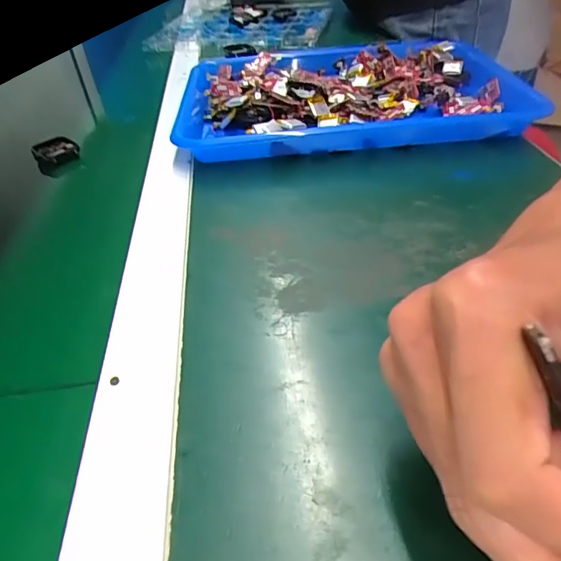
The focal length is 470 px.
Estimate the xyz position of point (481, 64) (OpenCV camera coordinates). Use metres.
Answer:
(0.219, -0.235, 0.516)

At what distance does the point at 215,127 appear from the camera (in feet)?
1.564

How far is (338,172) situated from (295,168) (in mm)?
37

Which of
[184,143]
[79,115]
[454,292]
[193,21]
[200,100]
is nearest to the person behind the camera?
[454,292]

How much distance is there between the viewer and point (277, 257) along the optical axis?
0.311 metres

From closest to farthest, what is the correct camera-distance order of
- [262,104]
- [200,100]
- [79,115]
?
[262,104], [200,100], [79,115]

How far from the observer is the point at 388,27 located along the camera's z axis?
0.710 meters

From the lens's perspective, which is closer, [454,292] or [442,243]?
[454,292]

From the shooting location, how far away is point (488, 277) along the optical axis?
127mm

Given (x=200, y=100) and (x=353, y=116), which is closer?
(x=353, y=116)

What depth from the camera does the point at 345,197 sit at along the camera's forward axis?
0.365 meters

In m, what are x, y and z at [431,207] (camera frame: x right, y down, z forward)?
(0.110, -0.054, 0.346)

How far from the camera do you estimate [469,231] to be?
1.048 ft

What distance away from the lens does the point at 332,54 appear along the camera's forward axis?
582mm

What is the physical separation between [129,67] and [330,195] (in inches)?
23.95

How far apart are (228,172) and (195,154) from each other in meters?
0.033

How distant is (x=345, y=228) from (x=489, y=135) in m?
0.182

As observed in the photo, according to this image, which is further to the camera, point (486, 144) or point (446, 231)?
point (486, 144)

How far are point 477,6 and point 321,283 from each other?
0.591m

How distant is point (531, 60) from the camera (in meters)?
2.189

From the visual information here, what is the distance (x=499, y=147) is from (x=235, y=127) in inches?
9.68

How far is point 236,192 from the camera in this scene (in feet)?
1.269

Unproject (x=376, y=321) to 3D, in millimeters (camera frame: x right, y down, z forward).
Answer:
(52, 22, 257)
